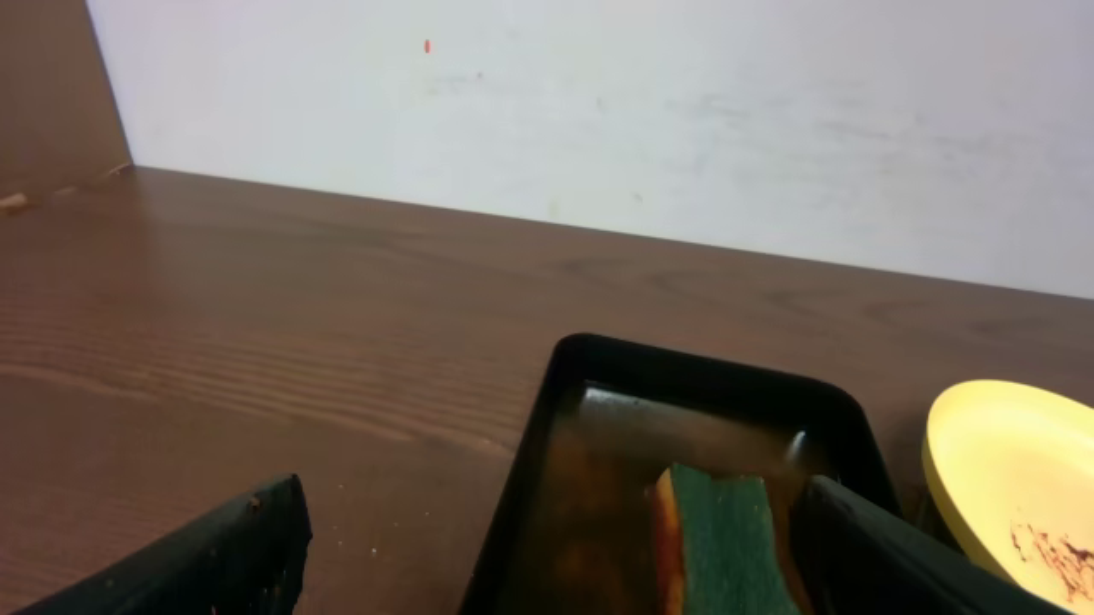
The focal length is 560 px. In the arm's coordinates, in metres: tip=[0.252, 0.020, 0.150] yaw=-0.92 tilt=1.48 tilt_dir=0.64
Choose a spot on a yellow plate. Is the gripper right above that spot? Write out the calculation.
Yellow plate: at (1009, 445)
Going straight down, the gripper lands: below the image
Error right in the image ≈ 0.294 m
Error up in the image ≈ 0.180 m
Image right, in the arm's axes = (cos(yaw), sin(yaw)) = (cos(-0.92), sin(-0.92)) = (0.606, -0.796)
Image up, in the arm's axes = (-sin(yaw), cos(yaw)) = (0.796, 0.606)
Move = error right × image right + error up × image up = 0.294 × (0.606, -0.796) + 0.180 × (0.796, 0.606) = (0.321, -0.125) m
Target = tip + move = (0.252, 0.020) + (0.321, -0.125) = (0.573, -0.105) m
Length of the move = √(0.321² + (-0.125)²) = 0.344 m
Lined up (within 0.02 m)? 0.344 ≥ 0.02, so no
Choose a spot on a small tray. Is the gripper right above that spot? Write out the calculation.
Small tray: at (643, 409)
Going straight down, the gripper lands: below the image
Error right in the image ≈ 0.078 m
Error up in the image ≈ 0.212 m
Image right, in the arm's axes = (cos(yaw), sin(yaw)) = (cos(-0.92), sin(-0.92)) = (0.606, -0.796)
Image up, in the arm's axes = (-sin(yaw), cos(yaw)) = (0.796, 0.606)
Move = error right × image right + error up × image up = 0.078 × (0.606, -0.796) + 0.212 × (0.796, 0.606) = (0.216, 0.066) m
Target = tip + move = (0.252, 0.020) + (0.216, 0.066) = (0.468, 0.086) m
Length of the move = √(0.216² + 0.066²) = 0.226 m
Lined up (within 0.02 m)? 0.226 ≥ 0.02, so no
